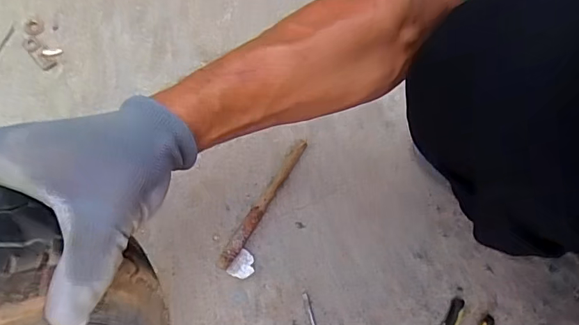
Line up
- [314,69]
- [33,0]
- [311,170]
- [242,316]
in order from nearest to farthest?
[314,69]
[242,316]
[311,170]
[33,0]

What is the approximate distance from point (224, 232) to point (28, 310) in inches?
14.29

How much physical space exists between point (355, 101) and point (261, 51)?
90 mm

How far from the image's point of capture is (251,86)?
0.995ft

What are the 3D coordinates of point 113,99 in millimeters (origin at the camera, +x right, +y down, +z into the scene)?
(-241, -86, 629)

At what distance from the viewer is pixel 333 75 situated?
1.111ft

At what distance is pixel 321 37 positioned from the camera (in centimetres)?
32.8

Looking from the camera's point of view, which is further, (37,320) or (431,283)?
(431,283)

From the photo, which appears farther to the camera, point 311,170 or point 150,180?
point 311,170

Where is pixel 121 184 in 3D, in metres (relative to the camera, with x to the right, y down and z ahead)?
(-0.088, 0.012, 0.237)

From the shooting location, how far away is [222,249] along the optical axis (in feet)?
1.832

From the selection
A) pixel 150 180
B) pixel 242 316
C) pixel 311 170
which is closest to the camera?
pixel 150 180

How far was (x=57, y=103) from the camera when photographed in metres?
0.631

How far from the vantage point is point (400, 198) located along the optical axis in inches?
23.15

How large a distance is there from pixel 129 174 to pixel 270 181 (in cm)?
36.1

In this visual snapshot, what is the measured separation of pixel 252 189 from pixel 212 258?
10.3cm

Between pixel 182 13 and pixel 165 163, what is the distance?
0.479m

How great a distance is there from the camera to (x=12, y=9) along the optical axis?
681 millimetres

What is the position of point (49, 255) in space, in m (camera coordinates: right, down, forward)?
(-0.116, 0.045, 0.217)

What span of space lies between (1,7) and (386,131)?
58.9 centimetres

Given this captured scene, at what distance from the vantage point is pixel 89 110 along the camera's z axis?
0.623m

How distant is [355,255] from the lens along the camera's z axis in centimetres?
56.3

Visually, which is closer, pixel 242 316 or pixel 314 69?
pixel 314 69
